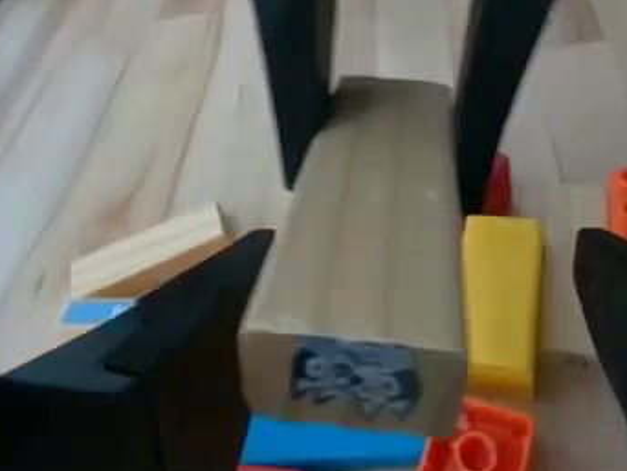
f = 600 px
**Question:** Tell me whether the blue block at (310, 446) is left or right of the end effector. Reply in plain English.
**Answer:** Measured against the claw, the blue block at (310, 446) lies left.

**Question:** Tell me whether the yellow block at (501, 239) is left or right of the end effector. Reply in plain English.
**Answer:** Measured against the claw, the yellow block at (501, 239) lies right.

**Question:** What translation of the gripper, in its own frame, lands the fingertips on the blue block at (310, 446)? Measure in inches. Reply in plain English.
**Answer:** The fingertips will meet the blue block at (310, 446) after a gripper-frame move of 1.2 inches left, 4.3 inches down and 2.4 inches forward.

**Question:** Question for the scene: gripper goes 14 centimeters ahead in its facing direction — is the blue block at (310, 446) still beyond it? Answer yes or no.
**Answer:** no

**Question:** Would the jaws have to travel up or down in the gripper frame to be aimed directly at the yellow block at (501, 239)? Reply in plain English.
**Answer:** To aim directly at the yellow block at (501, 239), the end effector must shift, in its own frame, down.

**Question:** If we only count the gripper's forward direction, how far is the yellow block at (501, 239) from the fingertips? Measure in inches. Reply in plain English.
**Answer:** Only counting the approach direction, the yellow block at (501, 239) is forward of the fingertip plane by 4.1 inches.

